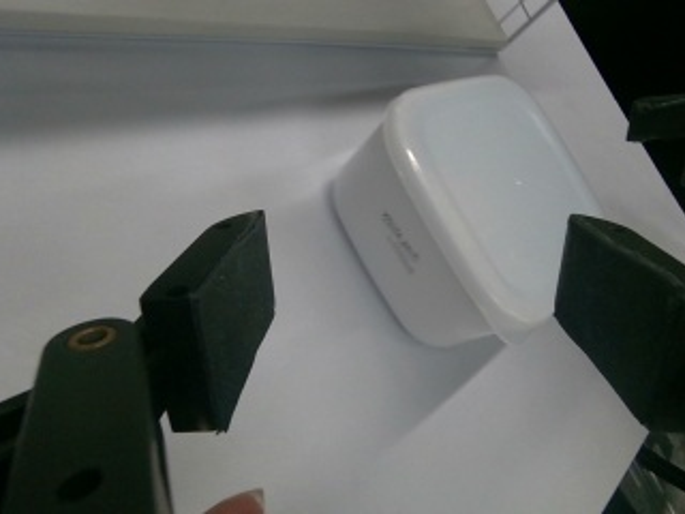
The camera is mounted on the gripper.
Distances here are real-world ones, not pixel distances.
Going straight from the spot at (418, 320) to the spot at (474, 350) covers 2.1 inches.
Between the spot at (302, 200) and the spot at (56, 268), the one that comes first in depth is the spot at (56, 268).
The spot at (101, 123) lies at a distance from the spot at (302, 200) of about 3.4 inches.
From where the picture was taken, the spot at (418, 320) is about 8.4 inches away.
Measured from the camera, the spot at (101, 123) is 7.5 inches away.
